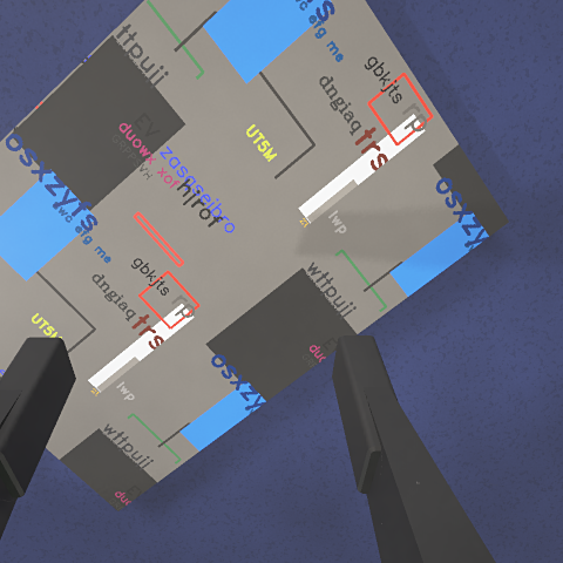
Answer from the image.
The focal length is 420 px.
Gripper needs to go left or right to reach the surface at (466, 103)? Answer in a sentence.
To grasp the surface at (466, 103), the jaws have to slide right.
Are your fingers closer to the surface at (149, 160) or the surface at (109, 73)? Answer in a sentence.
If you compare the surface at (149, 160) and the surface at (109, 73), the one nearest the gripper jaws is the surface at (149, 160).
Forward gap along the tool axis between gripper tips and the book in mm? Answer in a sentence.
Moving straight along its axis, the tool tip reaches the level of the book after 64 mm.
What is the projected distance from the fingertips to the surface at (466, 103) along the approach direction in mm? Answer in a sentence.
The approach-axis offset between the TCP and the surface at (466, 103) is 89 mm.
